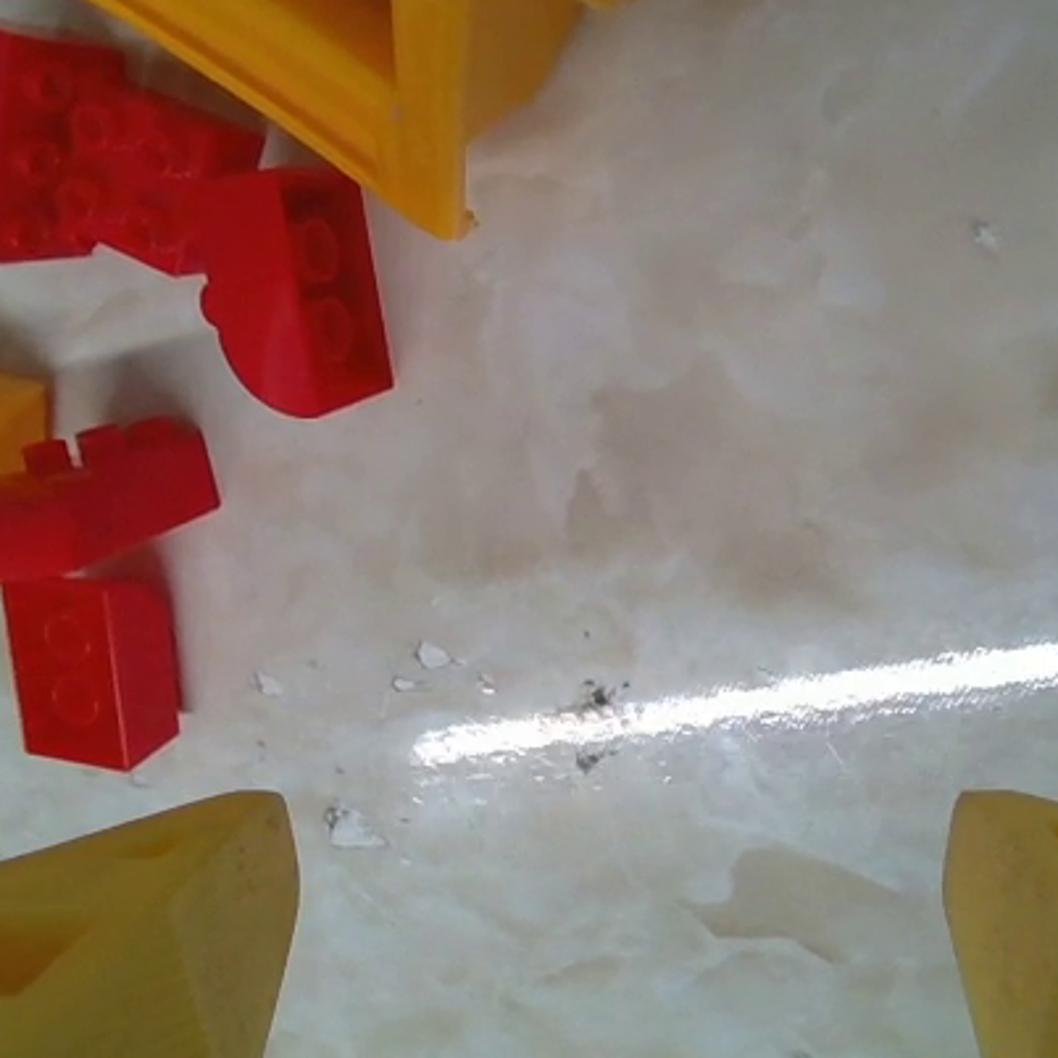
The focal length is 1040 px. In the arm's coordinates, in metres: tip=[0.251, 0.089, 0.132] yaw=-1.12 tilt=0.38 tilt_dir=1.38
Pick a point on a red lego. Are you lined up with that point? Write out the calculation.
Red lego: pixel (48, 519)
Going straight down, the gripper lands at: (801, 490)
Gap right in the image ≈ -0.144 m
Gap up in the image ≈ -0.004 m
Image right, in the arm's axes = (cos(yaw), sin(yaw)) = (cos(-1.12), sin(-1.12)) = (0.436, -0.900)
Image up, in the arm's axes = (-sin(yaw), cos(yaw)) = (0.900, 0.436)
Move = gap right * image right + gap up * image up = -0.144 * (0.436, -0.900) + (-0.004) * (0.900, 0.436) = (-0.066, 0.128) m
Target = tip + move = (0.251, 0.089) + (-0.066, 0.128) = (0.185, 0.217) m
Distance to move = sqrt((-0.066)^2 + 0.128^2) = 0.144 m
Lined up (within 0.02 m)? 0.144 >= 0.02, so no
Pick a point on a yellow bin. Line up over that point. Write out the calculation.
Yellow bin: pixel (398, 17)
Going straight down, the gripper lands at: (801, 490)
Gap right in the image ≈ -0.045 m
Gap up in the image ≈ 0.081 m
Image right, in the arm's axes = (cos(yaw), sin(yaw)) = (cos(-1.12), sin(-1.12)) = (0.436, -0.900)
Image up, in the arm's axes = (-sin(yaw), cos(yaw)) = (0.900, 0.436)
Move = gap right * image right + gap up * image up = -0.045 * (0.436, -0.900) + 0.081 * (0.900, 0.436) = (0.053, 0.076) m
Target = tip + move = (0.251, 0.089) + (0.053, 0.076) = (0.304, 0.165) m
Distance to move = sqrt(0.053^2 + 0.076^2) = 0.093 m
Lined up before the move (within 0.02 m)? 0.093 >= 0.02, so no
